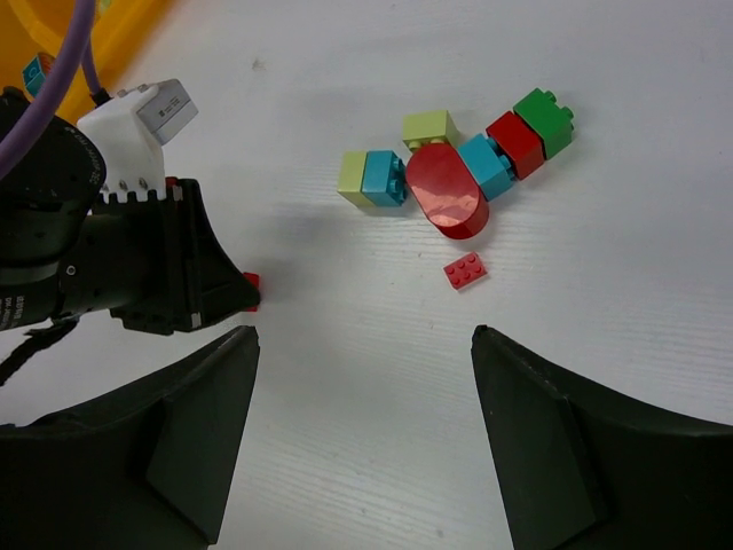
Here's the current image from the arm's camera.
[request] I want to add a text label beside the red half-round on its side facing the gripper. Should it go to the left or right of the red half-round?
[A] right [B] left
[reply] B
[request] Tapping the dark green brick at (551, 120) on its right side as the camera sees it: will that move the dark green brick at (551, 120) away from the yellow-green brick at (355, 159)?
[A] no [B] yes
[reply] A
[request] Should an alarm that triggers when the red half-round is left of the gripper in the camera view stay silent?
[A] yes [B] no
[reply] A
